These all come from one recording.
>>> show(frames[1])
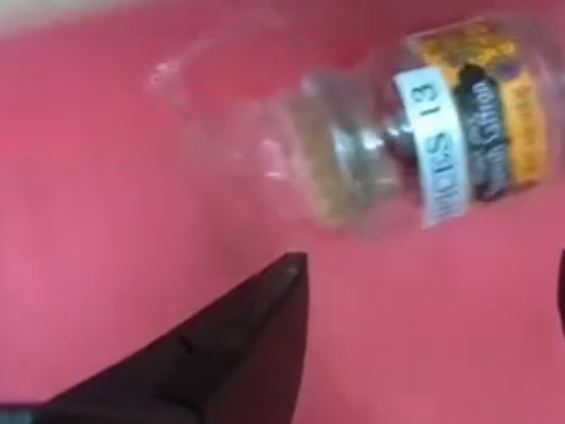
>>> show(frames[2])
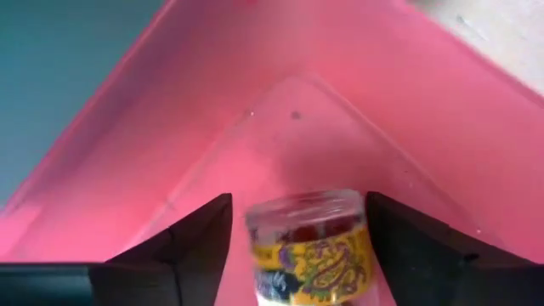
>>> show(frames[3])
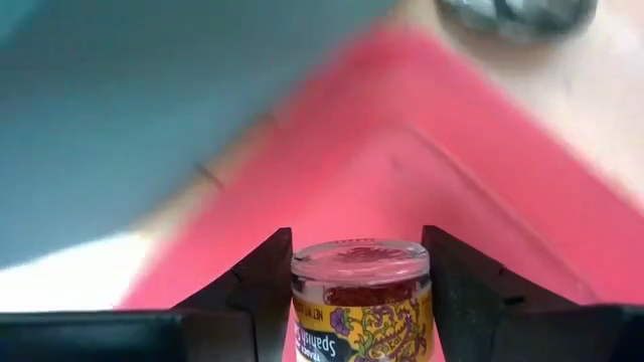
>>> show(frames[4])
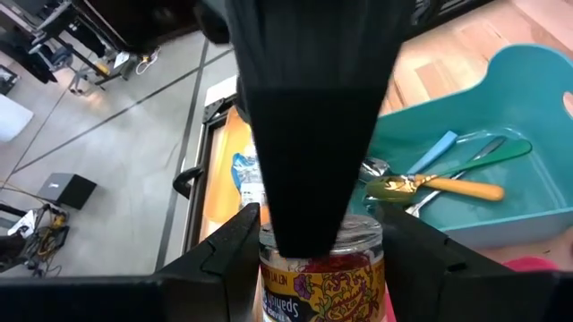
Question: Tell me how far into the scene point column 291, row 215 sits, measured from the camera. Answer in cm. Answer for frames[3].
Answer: 15.4 centimetres

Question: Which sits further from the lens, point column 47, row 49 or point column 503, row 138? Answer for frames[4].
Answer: point column 47, row 49

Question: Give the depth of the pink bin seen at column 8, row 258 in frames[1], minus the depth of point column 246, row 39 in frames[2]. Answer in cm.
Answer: 3.8 centimetres

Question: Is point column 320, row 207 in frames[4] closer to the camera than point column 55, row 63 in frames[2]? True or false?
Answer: true

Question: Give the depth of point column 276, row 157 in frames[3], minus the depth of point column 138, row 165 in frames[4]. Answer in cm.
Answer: -246.0 centimetres

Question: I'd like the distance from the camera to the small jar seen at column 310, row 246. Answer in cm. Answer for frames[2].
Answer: 8.3 centimetres

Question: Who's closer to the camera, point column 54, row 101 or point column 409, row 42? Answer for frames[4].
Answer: point column 409, row 42

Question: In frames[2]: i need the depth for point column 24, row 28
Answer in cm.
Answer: 13.3 centimetres

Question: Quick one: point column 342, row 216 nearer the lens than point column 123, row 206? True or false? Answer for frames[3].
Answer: true

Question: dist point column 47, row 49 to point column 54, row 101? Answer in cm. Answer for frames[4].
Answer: 133.9 centimetres

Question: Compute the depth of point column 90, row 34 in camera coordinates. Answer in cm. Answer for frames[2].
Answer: 12.6 centimetres

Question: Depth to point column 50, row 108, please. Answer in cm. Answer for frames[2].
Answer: 13.2 centimetres

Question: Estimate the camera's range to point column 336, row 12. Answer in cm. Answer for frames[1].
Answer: 14.6 centimetres

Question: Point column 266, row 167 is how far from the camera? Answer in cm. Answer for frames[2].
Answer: 11.4 centimetres

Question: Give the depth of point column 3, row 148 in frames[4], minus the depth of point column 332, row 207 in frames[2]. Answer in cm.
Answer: 466.6 centimetres

